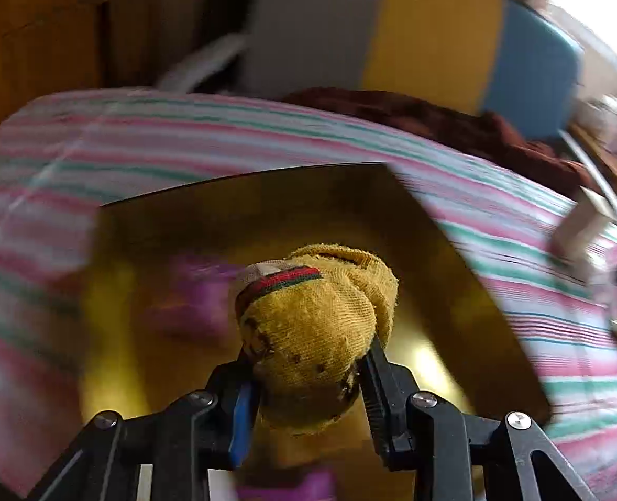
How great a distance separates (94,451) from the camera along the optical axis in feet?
0.169

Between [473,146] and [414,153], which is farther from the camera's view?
[473,146]

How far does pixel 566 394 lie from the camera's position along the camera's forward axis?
0.215 meters

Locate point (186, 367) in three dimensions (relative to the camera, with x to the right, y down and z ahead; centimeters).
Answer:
(-8.6, 8.1, 20.4)

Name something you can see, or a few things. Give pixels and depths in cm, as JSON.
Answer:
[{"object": "rolled mustard-yellow sock", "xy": [312, 321], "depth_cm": 9.5}, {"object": "open box", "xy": [451, 292], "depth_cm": 25.6}]

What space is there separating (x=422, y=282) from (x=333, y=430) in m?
0.167

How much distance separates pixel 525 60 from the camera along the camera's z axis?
2.377 ft

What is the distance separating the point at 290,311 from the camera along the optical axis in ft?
0.319

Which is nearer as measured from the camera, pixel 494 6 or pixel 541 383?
pixel 541 383

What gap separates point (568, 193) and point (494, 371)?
0.574 metres

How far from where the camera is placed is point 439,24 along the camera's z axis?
72.0 cm

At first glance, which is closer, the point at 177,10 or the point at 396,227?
the point at 396,227

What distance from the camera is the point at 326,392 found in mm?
93

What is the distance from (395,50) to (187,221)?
0.849m

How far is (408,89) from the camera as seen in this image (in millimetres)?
857

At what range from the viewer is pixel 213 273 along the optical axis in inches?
8.81

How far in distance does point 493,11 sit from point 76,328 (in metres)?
1.189

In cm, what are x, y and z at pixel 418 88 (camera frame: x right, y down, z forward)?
(33.4, -49.4, 85.0)
